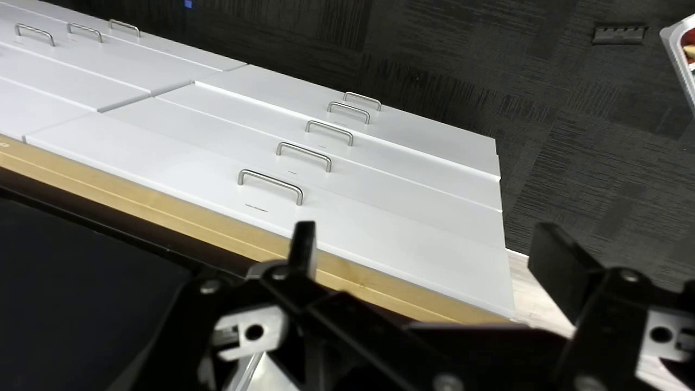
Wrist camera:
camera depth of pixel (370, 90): 51.6 inches
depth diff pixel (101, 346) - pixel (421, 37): -30.8 inches
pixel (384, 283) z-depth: 20.4 inches
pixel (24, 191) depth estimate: 22.1 inches
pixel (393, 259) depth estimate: 22.0 inches
